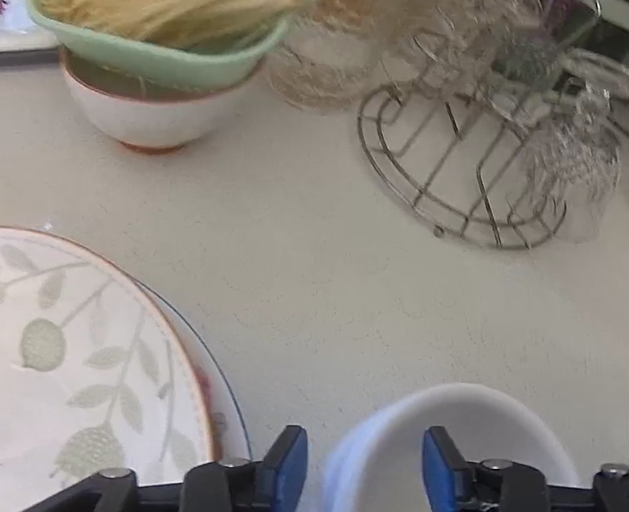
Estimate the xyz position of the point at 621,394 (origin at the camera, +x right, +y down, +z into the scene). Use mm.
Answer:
(200, 87, 302)

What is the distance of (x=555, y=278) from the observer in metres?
0.345

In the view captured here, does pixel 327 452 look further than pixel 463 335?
No

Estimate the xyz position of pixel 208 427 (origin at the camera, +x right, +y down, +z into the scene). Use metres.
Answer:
(-0.037, 0.057, 0.174)

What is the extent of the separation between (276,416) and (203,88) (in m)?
0.158

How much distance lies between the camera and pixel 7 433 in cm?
18.8

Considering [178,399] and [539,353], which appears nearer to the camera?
[178,399]

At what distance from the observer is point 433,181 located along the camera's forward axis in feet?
1.189

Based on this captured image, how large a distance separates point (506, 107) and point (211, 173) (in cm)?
23.7

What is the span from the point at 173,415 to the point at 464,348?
0.564 feet

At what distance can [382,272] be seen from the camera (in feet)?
1.008

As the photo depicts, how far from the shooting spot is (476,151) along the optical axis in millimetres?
397

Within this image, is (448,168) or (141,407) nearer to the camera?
(141,407)

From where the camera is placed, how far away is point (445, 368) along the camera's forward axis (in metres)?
0.280

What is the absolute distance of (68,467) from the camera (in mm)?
181

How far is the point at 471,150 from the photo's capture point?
1.302ft

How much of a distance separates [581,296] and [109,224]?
30.7cm

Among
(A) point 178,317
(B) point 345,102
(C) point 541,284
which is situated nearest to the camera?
(A) point 178,317

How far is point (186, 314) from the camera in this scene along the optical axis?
25.9cm

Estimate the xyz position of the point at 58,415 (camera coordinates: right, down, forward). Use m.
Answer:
(-0.104, 0.061, 0.191)

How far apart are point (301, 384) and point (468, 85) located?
0.251m

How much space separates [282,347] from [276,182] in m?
0.110

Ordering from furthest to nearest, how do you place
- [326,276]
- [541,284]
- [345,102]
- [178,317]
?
[345,102] > [541,284] > [326,276] > [178,317]
